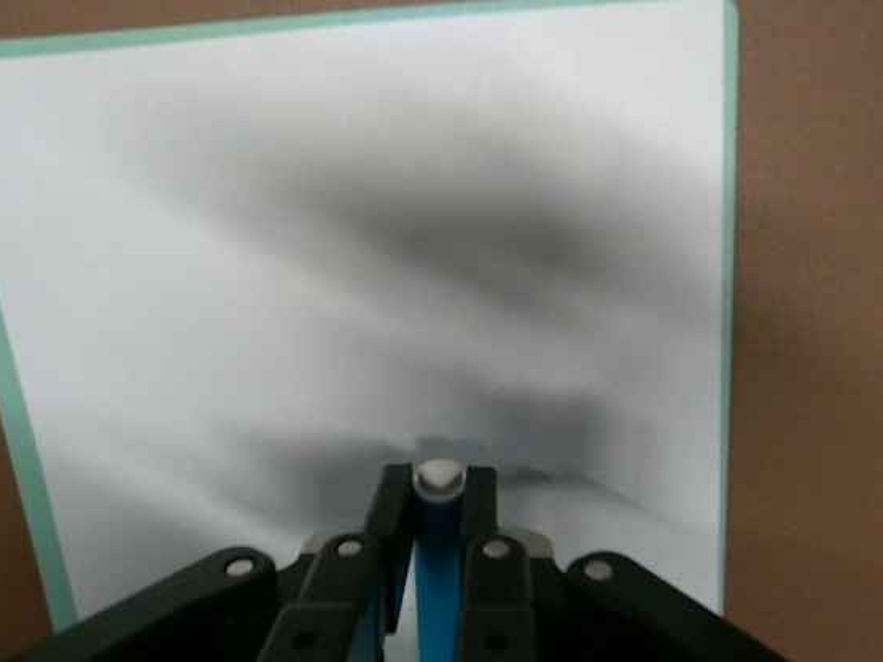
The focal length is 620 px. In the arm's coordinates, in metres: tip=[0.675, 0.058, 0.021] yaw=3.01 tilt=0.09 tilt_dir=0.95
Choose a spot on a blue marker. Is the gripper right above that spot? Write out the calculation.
Blue marker: pixel (439, 575)
Spot straight below the gripper: (442, 507)
Gap right in the image ≈ 0.001 m
Gap up in the image ≈ -0.008 m
Image right, in the arm's axes = (cos(yaw), sin(yaw)) = (cos(3.01), sin(3.01)) = (-0.991, 0.131)
Image up, in the arm's axes = (-sin(yaw), cos(yaw)) = (-0.131, -0.991)
Move = gap right × image right + gap up × image up = 0.001 × (-0.991, 0.131) + (-0.008) × (-0.131, -0.991) = (0.000, 0.008) m
Goal = tip + move = (0.675, 0.058) + (0.000, 0.008) = (0.675, 0.066) m
Distance to move = √(0.000² + 0.008²) = 0.008 m
Lined up (within 0.02 m)? 0.008 < 0.02, so yes
